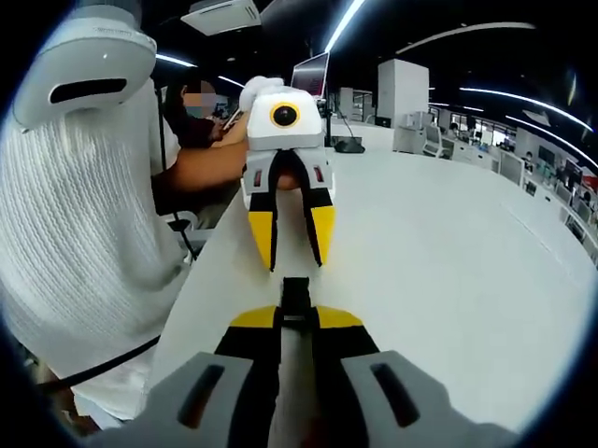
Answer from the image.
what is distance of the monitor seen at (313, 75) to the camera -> Approx. 72.4 cm.
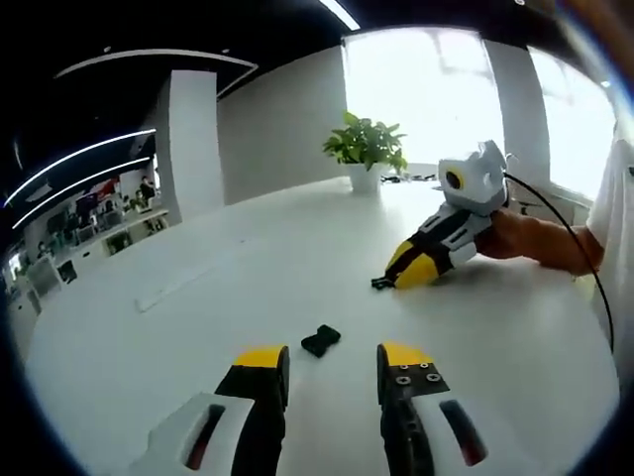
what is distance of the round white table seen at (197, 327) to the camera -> Approx. 18.7 cm.
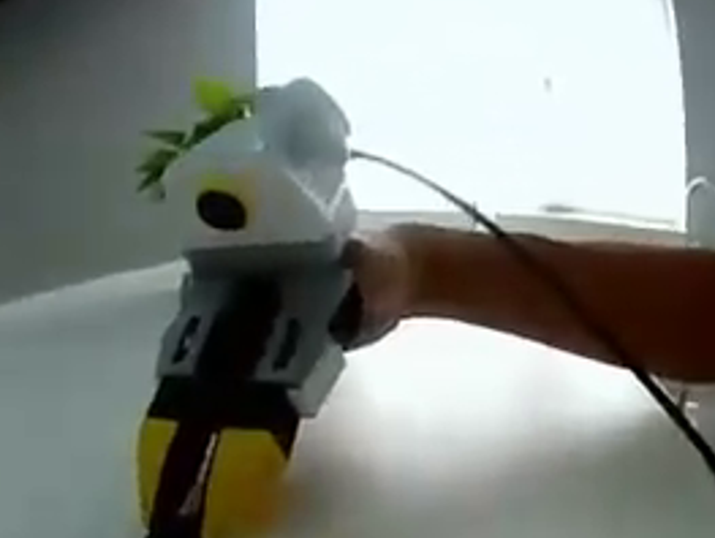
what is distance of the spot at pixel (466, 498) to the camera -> Approx. 25.1 cm.
